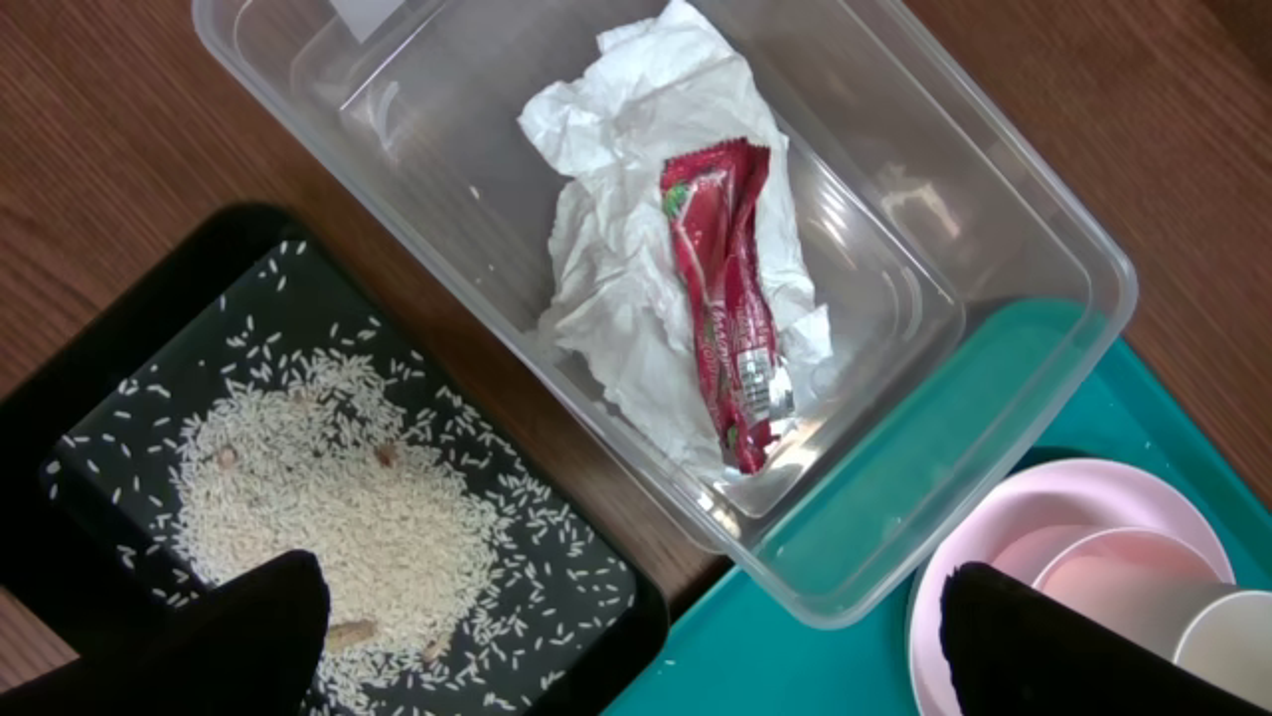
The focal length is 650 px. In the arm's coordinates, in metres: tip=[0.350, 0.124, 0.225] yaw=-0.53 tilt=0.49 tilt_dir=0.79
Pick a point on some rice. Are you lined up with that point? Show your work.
Rice: at (340, 496)
Spot straight below the gripper: (574, 432)
Error right in the picture ≈ -0.112 m
Error up in the picture ≈ -0.031 m
Picture right, in the arm's axes = (cos(yaw), sin(yaw)) = (cos(-0.53), sin(-0.53)) = (0.863, -0.506)
Picture up, in the arm's axes = (-sin(yaw), cos(yaw)) = (0.506, 0.863)
Move = error right · picture right + error up · picture up = -0.112 · (0.863, -0.506) + (-0.031) · (0.506, 0.863) = (-0.112, 0.030) m
Goal = tip + move = (0.350, 0.124) + (-0.112, 0.030) = (0.238, 0.154) m
Length of the move = √((-0.112)² + 0.030²) = 0.116 m
Lined up (within 0.02 m)? 0.116 ≥ 0.02, so no
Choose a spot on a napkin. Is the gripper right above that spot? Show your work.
Napkin: at (636, 120)
Spot straight below the gripper: (574, 432)
Error right in the picture ≈ 0.024 m
Error up in the picture ≈ 0.144 m
Picture right, in the arm's axes = (cos(yaw), sin(yaw)) = (cos(-0.53), sin(-0.53)) = (0.863, -0.506)
Picture up, in the arm's axes = (-sin(yaw), cos(yaw)) = (0.506, 0.863)
Move = error right · picture right + error up · picture up = 0.024 · (0.863, -0.506) + 0.144 · (0.506, 0.863) = (0.094, 0.112) m
Goal = tip + move = (0.350, 0.124) + (0.094, 0.112) = (0.444, 0.236) m
Length of the move = √(0.094² + 0.112²) = 0.146 m
Lined up (within 0.02 m)? 0.146 ≥ 0.02, so no
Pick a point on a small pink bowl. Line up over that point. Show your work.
Small pink bowl: at (1113, 567)
Spot straight below the gripper: (574, 432)
Error right in the picture ≈ 0.254 m
Error up in the picture ≈ -0.059 m
Picture right, in the arm's axes = (cos(yaw), sin(yaw)) = (cos(-0.53), sin(-0.53)) = (0.863, -0.506)
Picture up, in the arm's axes = (-sin(yaw), cos(yaw)) = (0.506, 0.863)
Move = error right · picture right + error up · picture up = 0.254 · (0.863, -0.506) + (-0.059) · (0.506, 0.863) = (0.189, -0.179) m
Goal = tip + move = (0.350, 0.124) + (0.189, -0.179) = (0.539, -0.055) m
Length of the move = √(0.189² + (-0.179)²) = 0.260 m
Lined up before moving (within 0.02 m)? 0.260 ≥ 0.02, so no
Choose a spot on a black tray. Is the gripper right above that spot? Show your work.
Black tray: at (120, 398)
Spot straight below the gripper: (574, 432)
Error right in the picture ≈ -0.211 m
Error up in the picture ≈ 0.014 m
Picture right, in the arm's axes = (cos(yaw), sin(yaw)) = (cos(-0.53), sin(-0.53)) = (0.863, -0.506)
Picture up, in the arm's axes = (-sin(yaw), cos(yaw)) = (0.506, 0.863)
Move = error right · picture right + error up · picture up = -0.211 · (0.863, -0.506) + 0.014 · (0.506, 0.863) = (-0.175, 0.119) m
Goal = tip + move = (0.350, 0.124) + (-0.175, 0.119) = (0.175, 0.243) m
Length of the move = √((-0.175)² + 0.119²) = 0.212 m
Lined up (within 0.02 m)? 0.212 ≥ 0.02, so no
